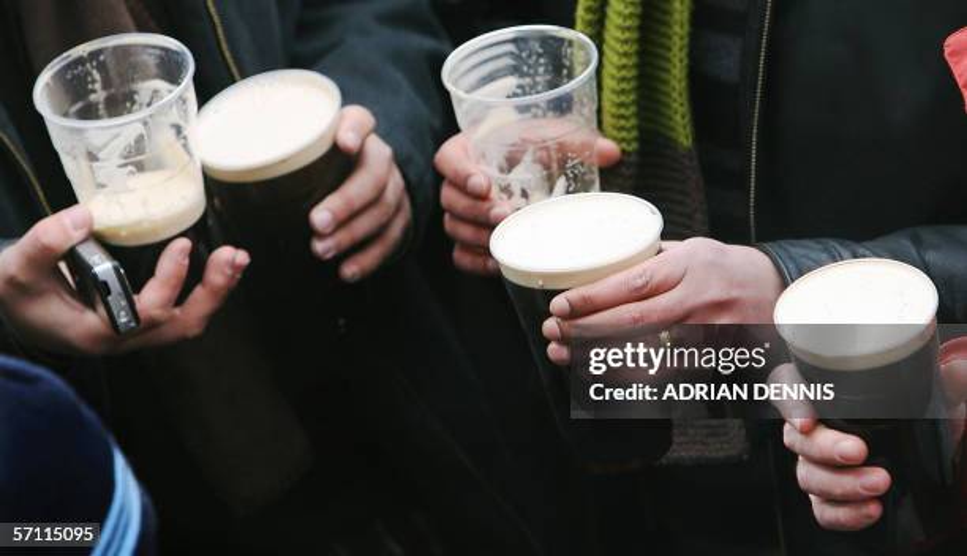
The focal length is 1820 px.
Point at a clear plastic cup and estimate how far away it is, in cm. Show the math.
Location: (127, 135)
Opposite edges: (101, 38), (155, 242)
Size in the image = √((155 − 101)² + (242 − 38)²) = 211 px
Real size ≈ 12.6 cm
Distance = focal length × real size / size in the image = 1820 × 12.6 / 211 = 108.7 cm
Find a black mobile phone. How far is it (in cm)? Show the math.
Location: (103, 285)
Opposite edges: (78, 244), (135, 329)
Size in the image = √((135 − 78)² + (329 − 244)²) = 102 px
Real size ≈ 5.8 cm
Distance = focal length × real size / size in the image = 1820 × 5.8 / 102 = 103.5 cm
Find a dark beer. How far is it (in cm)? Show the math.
Location: (278, 196)
Opposite edges: (263, 73), (301, 364)
Size in the image = √((301 − 263)² + (364 − 73)²) = 293 px
Real size ≈ 18.3 cm
Distance = focal length × real size / size in the image = 1820 × 18.3 / 293 = 113.7 cm
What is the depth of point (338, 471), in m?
1.397
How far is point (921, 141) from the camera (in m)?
1.069
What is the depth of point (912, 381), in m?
0.878
